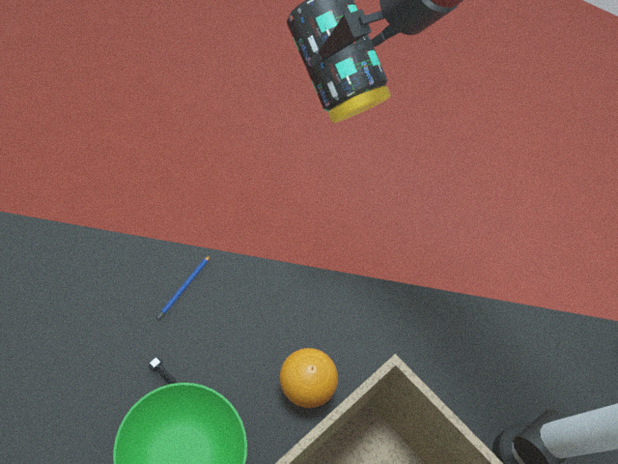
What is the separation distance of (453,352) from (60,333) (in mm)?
600

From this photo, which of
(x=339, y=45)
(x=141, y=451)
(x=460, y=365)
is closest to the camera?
(x=339, y=45)

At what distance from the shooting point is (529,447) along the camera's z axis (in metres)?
0.793

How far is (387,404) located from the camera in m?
0.851

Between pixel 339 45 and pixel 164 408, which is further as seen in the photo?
pixel 164 408

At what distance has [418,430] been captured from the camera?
820mm

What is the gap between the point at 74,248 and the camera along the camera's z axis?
973mm

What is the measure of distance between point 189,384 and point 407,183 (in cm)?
149.0

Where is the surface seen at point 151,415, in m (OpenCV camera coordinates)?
(-0.219, 0.254, 0.836)

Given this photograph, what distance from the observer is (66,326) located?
0.905m

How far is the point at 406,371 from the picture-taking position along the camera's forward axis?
2.484 feet

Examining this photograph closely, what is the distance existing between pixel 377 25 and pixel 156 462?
86.00 inches

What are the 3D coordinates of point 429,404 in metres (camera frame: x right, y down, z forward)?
(0.145, 0.209, 0.751)

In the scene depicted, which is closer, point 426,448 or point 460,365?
point 426,448

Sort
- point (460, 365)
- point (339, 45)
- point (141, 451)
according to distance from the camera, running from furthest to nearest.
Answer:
point (460, 365) > point (141, 451) > point (339, 45)

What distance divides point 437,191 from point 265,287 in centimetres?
133.1

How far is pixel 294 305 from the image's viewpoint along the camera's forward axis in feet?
3.180

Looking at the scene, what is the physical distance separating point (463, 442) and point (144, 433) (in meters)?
0.420

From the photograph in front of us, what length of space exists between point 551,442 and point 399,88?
184.5cm

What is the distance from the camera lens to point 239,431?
82.2 centimetres

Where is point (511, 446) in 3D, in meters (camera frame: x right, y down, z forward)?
(0.279, 0.296, 0.863)

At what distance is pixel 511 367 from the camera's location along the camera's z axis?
0.961 metres
